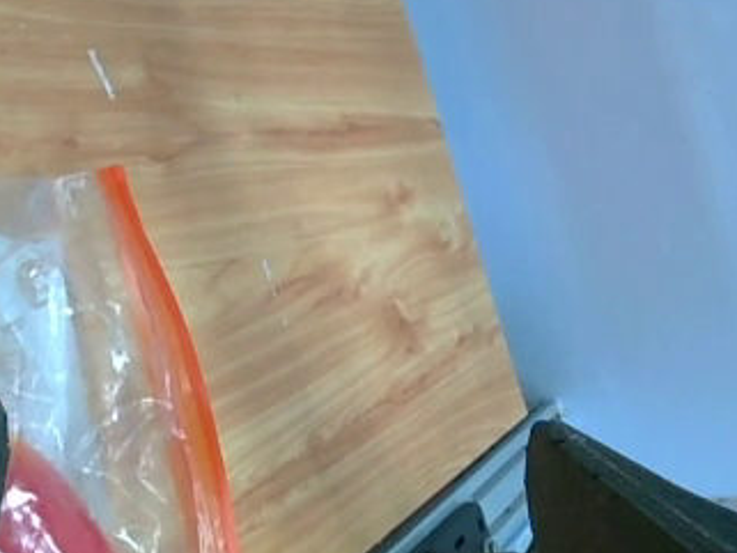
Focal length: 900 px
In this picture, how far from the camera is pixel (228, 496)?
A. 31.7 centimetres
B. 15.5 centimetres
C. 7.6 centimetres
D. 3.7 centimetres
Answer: A.
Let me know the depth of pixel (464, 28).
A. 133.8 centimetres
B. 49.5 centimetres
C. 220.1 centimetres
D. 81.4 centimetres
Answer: D.
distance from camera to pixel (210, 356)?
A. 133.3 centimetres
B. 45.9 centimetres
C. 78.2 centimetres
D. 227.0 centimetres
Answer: B.
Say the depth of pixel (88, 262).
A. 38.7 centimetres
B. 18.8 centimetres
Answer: A.
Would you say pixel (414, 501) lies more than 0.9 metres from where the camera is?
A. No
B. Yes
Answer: A.
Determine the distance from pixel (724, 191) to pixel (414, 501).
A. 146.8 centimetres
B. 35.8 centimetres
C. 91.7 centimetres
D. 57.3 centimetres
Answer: B.
